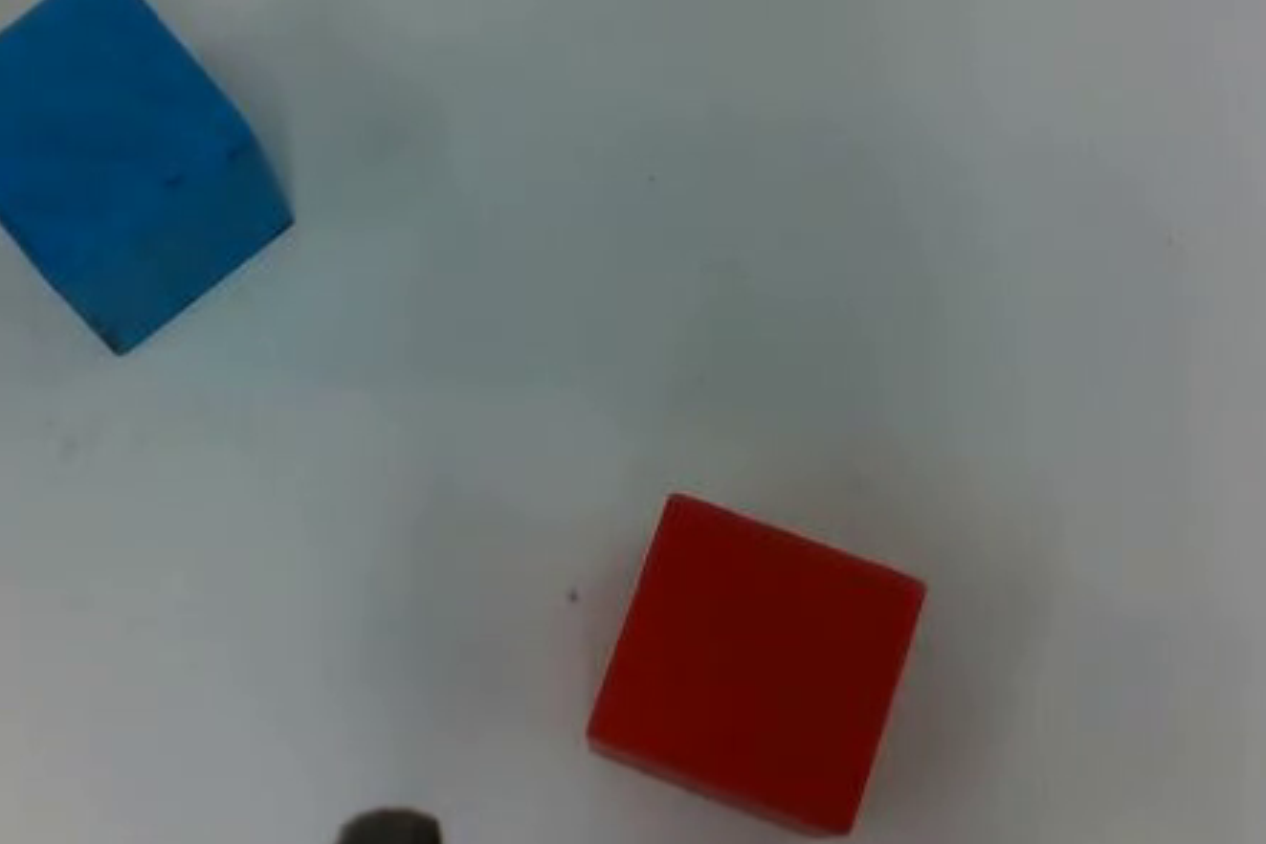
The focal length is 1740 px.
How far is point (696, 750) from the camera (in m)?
0.307
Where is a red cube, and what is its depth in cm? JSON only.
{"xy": [756, 658], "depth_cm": 30.9}
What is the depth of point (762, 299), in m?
0.376
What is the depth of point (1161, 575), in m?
0.358
